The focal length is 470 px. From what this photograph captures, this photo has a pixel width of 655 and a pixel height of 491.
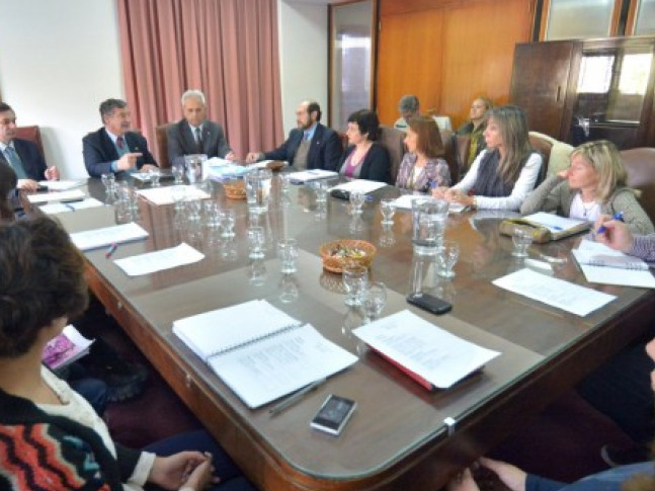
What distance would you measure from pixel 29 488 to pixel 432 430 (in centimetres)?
64

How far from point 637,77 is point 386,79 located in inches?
107

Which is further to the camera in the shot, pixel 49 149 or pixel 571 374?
pixel 49 149

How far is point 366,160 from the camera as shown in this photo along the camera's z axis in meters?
3.28

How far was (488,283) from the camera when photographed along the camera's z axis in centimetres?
145

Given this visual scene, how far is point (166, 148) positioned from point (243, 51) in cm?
216

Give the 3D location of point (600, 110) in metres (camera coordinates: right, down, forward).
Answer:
(2.11, -1.05, 3.73)

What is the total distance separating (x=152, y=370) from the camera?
1.96m

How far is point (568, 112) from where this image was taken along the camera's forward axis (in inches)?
153

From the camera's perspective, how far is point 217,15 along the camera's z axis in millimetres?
5207

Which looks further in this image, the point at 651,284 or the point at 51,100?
the point at 51,100

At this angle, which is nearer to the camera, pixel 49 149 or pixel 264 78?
pixel 49 149

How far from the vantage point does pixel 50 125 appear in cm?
451

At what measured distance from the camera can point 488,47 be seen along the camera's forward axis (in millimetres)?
4592

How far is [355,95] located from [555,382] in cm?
547

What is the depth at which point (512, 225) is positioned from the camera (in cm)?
188

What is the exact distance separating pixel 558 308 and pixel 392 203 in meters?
1.06

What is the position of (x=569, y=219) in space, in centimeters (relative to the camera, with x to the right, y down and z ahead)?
(108, -12, 216)

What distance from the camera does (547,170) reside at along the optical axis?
3087 millimetres

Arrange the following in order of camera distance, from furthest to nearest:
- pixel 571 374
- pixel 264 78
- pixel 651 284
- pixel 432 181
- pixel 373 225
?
pixel 264 78, pixel 432 181, pixel 373 225, pixel 651 284, pixel 571 374

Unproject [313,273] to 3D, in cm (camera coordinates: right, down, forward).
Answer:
(-5, 9, 151)

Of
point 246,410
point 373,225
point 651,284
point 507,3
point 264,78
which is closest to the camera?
point 246,410

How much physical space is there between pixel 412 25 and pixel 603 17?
1919mm
